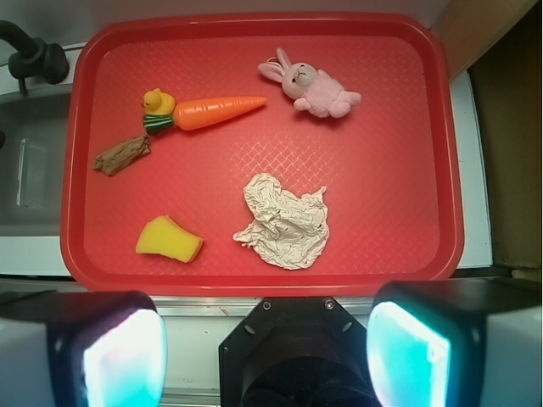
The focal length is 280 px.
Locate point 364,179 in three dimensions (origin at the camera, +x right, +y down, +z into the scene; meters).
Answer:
(0.110, -0.029, 0.287)

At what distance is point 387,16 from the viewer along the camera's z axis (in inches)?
11.53

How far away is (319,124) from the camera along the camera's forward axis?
294mm

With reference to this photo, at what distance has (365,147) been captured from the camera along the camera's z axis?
290 millimetres

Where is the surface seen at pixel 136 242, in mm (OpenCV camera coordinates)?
(-129, 36, 292)

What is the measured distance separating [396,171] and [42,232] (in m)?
0.392

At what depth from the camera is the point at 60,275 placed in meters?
0.295

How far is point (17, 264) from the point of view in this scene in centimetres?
29.6

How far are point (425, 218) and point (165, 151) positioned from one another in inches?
11.05

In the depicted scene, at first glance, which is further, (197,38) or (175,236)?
(197,38)

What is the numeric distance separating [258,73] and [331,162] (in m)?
0.126

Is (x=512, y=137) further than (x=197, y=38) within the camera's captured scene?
No

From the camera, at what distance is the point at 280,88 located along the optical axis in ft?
0.983

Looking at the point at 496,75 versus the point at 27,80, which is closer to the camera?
the point at 496,75

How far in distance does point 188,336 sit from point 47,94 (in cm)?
32.7

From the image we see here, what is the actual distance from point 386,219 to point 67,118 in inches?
14.76

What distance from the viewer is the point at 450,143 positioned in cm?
27.6

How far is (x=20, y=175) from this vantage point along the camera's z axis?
0.312 metres

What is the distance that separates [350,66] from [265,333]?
289mm

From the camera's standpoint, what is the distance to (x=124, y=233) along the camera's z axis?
29.4 cm

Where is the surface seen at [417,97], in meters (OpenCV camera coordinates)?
(0.174, -0.120, 0.294)
